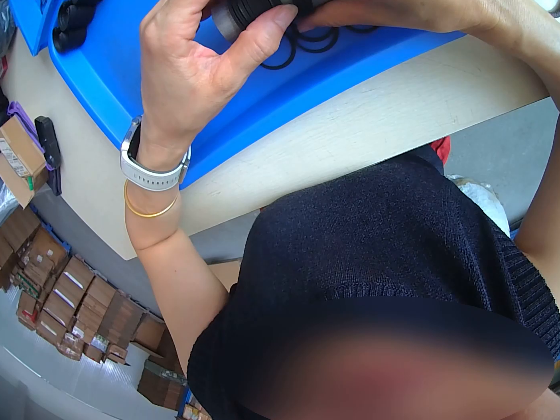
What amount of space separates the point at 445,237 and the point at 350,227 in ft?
0.267

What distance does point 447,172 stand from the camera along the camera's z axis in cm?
93.6

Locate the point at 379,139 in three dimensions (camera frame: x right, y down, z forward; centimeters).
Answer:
(9.4, -6.6, 21.0)

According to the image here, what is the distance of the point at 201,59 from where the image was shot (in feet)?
0.363

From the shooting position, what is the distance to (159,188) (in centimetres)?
19.2

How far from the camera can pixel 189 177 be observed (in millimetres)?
250

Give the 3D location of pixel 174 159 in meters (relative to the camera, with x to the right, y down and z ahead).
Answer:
(-0.080, -0.037, 0.169)

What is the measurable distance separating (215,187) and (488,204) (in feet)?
3.710

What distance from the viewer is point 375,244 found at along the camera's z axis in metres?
0.184

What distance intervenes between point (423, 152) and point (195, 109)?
345mm

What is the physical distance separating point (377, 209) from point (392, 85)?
108 mm

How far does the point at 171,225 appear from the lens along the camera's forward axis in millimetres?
292

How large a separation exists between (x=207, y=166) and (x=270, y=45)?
0.496ft

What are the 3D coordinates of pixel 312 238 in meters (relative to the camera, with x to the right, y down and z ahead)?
(0.028, 0.024, 0.211)

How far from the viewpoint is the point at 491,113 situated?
0.153 m

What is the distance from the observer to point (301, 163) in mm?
249

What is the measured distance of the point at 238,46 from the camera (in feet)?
0.344
